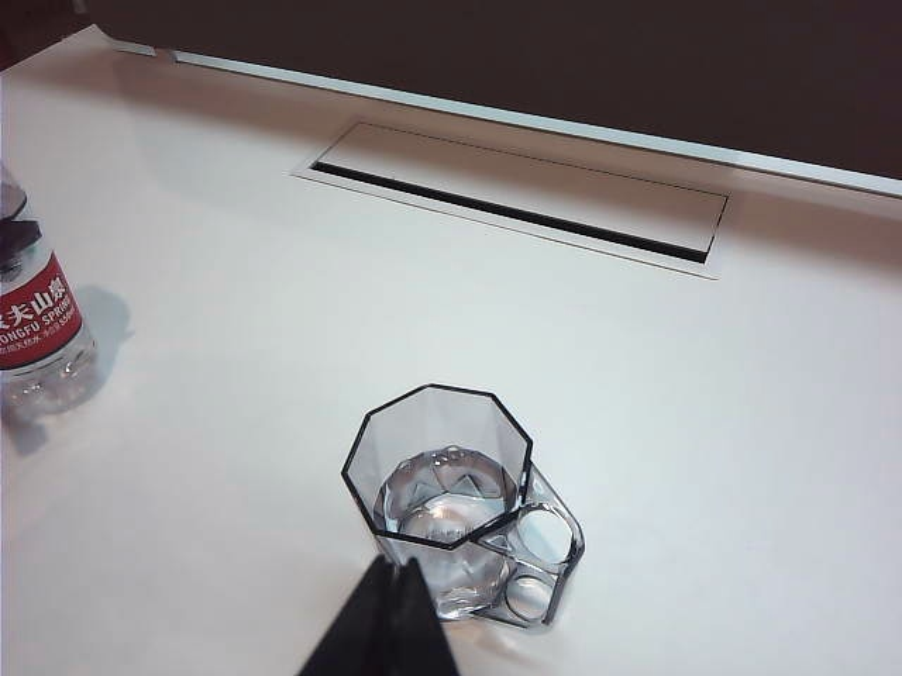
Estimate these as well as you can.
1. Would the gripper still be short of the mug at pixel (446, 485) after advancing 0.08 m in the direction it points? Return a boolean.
True
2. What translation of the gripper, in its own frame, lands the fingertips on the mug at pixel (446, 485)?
The fingertips will meet the mug at pixel (446, 485) after a gripper-frame move of 0.1 in to the left, 6.6 in down and 7.5 in forward.
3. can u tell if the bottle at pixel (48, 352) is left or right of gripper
Left.
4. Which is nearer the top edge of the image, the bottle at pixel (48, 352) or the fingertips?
The bottle at pixel (48, 352) is closer to the top edge than the fingertips.
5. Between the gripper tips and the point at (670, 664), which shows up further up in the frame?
The gripper tips are further up in the frame.
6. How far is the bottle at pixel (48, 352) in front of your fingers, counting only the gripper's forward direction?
10.3 in ahead.
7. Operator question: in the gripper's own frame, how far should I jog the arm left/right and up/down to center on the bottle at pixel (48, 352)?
Shift 9.7 in to the left and 5.2 in down.
